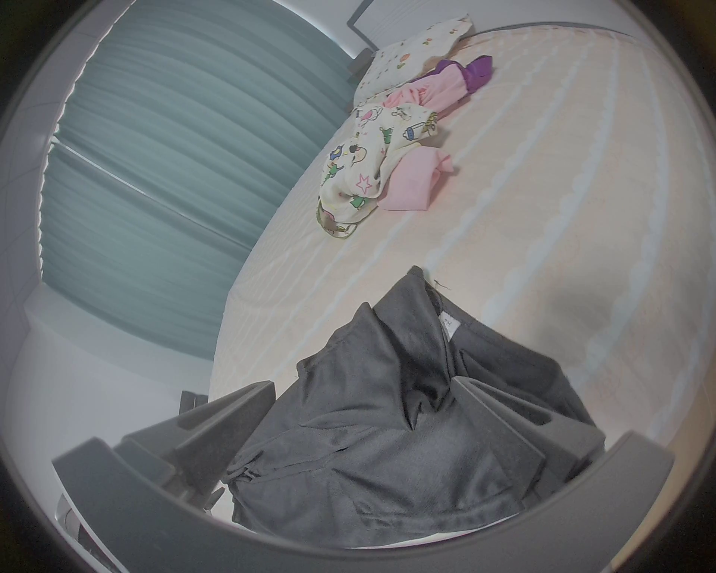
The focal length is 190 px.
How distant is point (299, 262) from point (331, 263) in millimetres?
150

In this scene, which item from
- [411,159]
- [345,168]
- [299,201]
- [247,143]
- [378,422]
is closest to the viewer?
[378,422]

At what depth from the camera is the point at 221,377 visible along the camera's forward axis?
67.5 cm

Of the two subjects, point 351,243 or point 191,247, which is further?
point 191,247

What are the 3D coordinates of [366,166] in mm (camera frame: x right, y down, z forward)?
(12, -160, 233)

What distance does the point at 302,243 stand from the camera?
48.4cm

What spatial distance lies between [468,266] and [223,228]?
1.727 metres

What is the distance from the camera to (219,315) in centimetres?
176.8

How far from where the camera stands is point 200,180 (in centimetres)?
106.8

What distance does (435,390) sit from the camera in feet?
0.409

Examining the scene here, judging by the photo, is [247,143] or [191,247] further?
[191,247]

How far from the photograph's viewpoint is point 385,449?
0.415 ft

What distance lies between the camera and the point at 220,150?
1.017 meters

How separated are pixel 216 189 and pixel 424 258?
1.639 metres

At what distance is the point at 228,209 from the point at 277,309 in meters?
1.337

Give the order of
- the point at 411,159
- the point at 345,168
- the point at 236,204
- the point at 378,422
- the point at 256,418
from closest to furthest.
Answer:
the point at 256,418, the point at 378,422, the point at 411,159, the point at 345,168, the point at 236,204

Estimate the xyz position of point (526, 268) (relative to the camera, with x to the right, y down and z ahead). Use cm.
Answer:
(12.9, -1.4, 11.9)

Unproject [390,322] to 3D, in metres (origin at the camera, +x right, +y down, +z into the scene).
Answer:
(0.030, 0.033, 0.175)

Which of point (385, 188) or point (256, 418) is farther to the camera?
point (385, 188)

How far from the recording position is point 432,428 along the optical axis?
112mm

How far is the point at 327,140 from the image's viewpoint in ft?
4.158

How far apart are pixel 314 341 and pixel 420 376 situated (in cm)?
18.0

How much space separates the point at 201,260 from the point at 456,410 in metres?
1.950
